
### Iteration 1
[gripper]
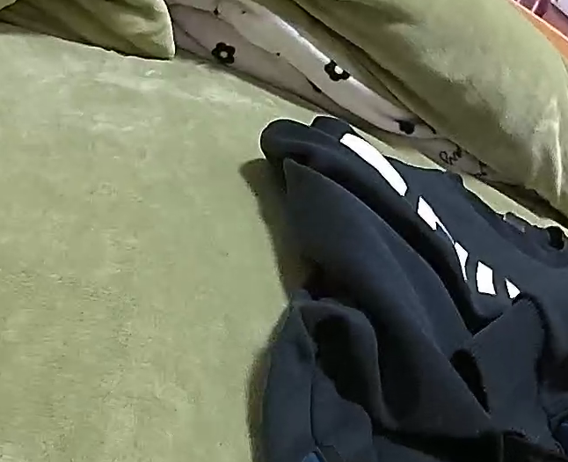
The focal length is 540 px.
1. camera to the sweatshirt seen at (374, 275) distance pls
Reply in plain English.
9.5 in, roughly.

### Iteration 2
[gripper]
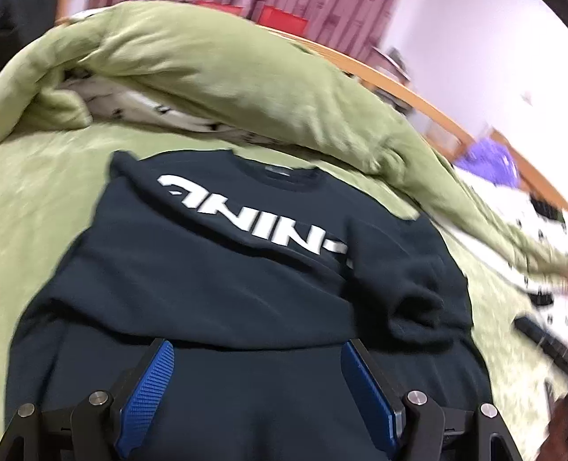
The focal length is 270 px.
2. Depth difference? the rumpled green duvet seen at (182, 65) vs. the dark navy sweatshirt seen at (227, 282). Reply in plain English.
My estimate is 5.0 in.
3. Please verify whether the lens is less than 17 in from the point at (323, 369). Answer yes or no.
Yes.

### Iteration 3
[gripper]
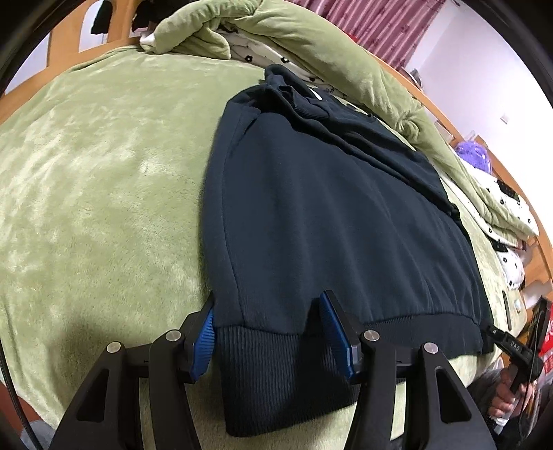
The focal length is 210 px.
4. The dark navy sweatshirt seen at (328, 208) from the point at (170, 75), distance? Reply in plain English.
Best guess: 14.7 in.

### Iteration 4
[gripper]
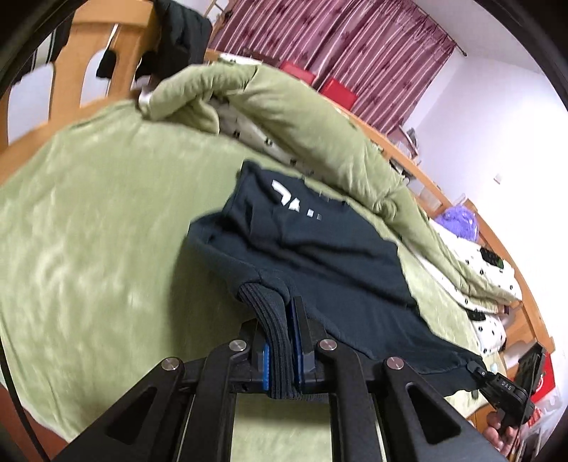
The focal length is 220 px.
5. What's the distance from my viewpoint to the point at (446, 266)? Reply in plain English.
Depth: 28.5 in.
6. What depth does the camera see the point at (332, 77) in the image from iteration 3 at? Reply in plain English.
I'd say 18.7 in.
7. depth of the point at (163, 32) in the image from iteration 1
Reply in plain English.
It's roughly 20.3 in from the lens.
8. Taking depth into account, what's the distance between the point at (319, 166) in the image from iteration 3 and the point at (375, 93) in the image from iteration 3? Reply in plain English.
Around 21.9 in, point to point.
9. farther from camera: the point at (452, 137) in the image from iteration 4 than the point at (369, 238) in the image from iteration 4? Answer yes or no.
Yes.
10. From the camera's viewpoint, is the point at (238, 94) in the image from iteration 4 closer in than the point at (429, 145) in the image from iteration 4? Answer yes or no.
Yes.
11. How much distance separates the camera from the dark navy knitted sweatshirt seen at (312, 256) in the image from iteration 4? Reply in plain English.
Depth: 15.6 in.
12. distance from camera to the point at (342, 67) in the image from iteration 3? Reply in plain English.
The depth is 17.2 in.
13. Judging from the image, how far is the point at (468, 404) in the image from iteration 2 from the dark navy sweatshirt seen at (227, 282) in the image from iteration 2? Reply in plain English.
Roughly 13.3 in in a straight line.
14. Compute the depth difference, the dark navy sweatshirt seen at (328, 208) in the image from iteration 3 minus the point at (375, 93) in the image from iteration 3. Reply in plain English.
Looks like -13.1 in.
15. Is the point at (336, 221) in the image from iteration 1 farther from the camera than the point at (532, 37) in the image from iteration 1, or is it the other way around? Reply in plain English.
Looks like the point at (532, 37) in the image from iteration 1.
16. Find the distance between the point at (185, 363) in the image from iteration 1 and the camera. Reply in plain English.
Its depth is about 7.9 in.
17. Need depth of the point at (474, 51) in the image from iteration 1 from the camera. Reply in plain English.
It's about 20.7 in away.
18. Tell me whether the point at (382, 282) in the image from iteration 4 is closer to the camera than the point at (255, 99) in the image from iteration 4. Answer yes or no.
Yes.
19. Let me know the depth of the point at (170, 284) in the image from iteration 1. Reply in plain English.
The point at (170, 284) in the image from iteration 1 sits about 9.3 in away.
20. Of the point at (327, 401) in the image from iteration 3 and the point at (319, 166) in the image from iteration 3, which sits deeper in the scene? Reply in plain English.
The point at (319, 166) in the image from iteration 3 sits farther back.
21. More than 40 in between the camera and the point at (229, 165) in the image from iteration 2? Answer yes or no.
No.
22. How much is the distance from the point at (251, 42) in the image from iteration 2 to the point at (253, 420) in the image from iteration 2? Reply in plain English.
Approximately 21.9 in.
